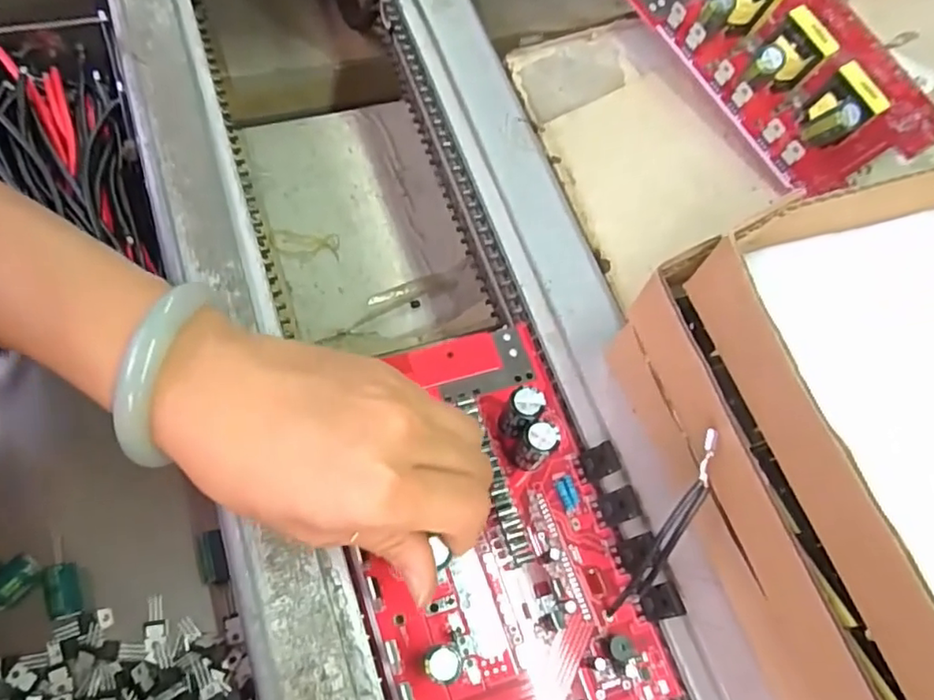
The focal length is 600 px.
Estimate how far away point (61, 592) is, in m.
0.300
